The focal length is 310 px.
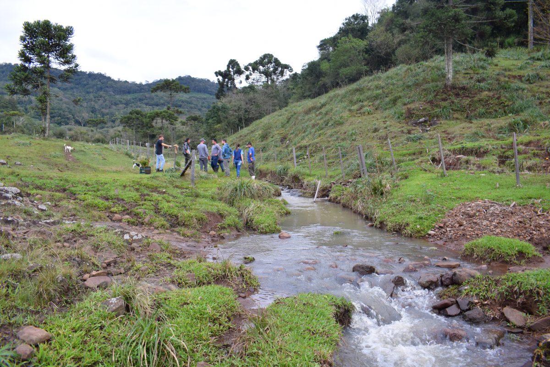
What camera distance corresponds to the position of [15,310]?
10.3ft

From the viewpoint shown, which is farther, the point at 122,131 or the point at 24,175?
the point at 122,131

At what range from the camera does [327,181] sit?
15.0m

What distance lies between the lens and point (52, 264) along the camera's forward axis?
3926 millimetres

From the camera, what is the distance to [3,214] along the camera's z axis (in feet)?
18.9

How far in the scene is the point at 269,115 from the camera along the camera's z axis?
4116cm

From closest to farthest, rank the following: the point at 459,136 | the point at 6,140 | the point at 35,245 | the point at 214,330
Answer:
the point at 214,330 < the point at 35,245 < the point at 459,136 < the point at 6,140

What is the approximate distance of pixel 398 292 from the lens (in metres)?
5.08

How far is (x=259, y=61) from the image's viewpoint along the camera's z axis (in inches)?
2240

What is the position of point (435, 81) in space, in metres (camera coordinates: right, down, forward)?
(11.88, -7.56, 23.30)

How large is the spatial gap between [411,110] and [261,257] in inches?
733

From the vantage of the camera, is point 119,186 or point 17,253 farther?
point 119,186

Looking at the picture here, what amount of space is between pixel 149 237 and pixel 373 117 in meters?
20.2

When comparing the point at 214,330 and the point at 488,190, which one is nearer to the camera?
the point at 214,330

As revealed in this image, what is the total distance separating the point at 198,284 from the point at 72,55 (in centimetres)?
3560

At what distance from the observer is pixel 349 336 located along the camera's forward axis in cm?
404

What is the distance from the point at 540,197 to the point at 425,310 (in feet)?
18.2

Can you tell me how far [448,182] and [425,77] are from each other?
57.3 feet

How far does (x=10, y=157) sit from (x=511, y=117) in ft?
82.7

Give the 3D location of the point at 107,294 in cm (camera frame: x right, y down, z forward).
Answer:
(-194, 128, 363)

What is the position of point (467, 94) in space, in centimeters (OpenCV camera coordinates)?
(1262, -584, 2056)

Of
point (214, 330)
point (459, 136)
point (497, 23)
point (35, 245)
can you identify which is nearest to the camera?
point (214, 330)

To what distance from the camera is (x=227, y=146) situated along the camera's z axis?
1730 cm
